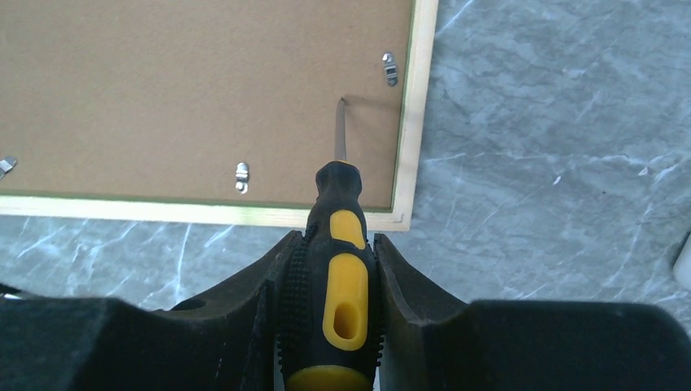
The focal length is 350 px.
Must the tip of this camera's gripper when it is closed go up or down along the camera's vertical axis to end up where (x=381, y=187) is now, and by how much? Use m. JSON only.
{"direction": "up", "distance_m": 0.023}

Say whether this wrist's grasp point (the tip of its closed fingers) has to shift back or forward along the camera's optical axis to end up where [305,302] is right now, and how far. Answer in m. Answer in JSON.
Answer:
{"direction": "back", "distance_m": 0.053}

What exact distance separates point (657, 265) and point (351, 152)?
0.303 metres

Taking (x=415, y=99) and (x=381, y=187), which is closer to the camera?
(x=415, y=99)

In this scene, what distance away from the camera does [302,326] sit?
0.303 feet

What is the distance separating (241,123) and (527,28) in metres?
0.216

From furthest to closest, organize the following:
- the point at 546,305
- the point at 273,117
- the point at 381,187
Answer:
the point at 381,187, the point at 273,117, the point at 546,305

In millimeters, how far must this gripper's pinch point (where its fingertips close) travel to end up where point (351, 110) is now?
132

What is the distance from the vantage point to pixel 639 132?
280mm

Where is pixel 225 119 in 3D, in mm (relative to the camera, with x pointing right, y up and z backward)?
(-90, 53, -251)

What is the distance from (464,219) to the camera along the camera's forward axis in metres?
0.297

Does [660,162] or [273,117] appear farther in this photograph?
[660,162]

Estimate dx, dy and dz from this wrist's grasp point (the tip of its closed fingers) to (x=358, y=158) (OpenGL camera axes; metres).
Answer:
(0.011, 0.045, -0.117)

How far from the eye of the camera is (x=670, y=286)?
329 mm

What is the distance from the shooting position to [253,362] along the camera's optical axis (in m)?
0.069

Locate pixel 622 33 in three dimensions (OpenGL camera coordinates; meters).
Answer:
(0.198, 0.117, -0.256)

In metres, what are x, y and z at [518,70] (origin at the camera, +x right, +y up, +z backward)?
(0.124, 0.092, -0.261)

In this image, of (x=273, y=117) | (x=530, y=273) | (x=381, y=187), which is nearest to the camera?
(x=273, y=117)

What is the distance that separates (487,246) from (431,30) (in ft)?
0.599

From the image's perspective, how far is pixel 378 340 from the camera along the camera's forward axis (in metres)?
0.093

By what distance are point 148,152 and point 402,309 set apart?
251 millimetres

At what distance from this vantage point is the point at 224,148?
10.17 inches

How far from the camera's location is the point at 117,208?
26.1cm

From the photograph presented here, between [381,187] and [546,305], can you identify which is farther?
[381,187]

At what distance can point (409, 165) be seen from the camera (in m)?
0.260

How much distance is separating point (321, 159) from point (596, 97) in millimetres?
217

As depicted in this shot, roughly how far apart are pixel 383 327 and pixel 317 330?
0.060 feet
